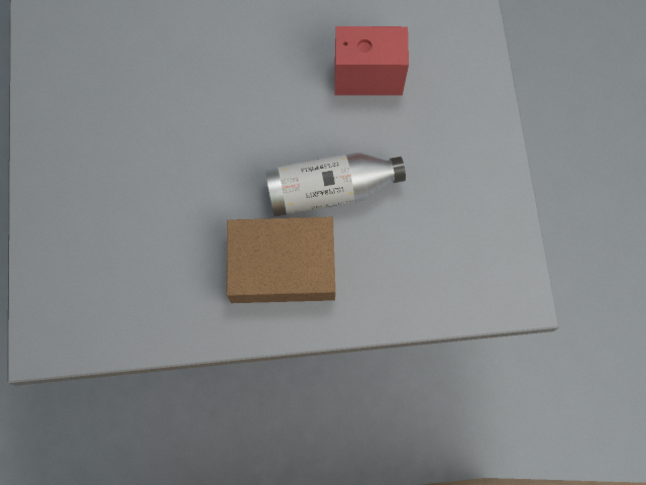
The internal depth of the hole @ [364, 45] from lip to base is 0.7 cm.
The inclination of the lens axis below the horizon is 74 deg.
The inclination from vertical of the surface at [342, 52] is 90 deg.
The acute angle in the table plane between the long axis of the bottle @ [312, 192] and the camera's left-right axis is 11 deg.
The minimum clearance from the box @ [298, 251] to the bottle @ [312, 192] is 0.8 cm.
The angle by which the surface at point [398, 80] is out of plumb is 0 deg.
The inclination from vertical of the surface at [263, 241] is 90 deg.
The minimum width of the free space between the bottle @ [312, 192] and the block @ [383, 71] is 9.0 cm.
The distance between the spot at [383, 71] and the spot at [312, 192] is 16.9 cm.
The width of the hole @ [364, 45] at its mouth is 1.7 cm.
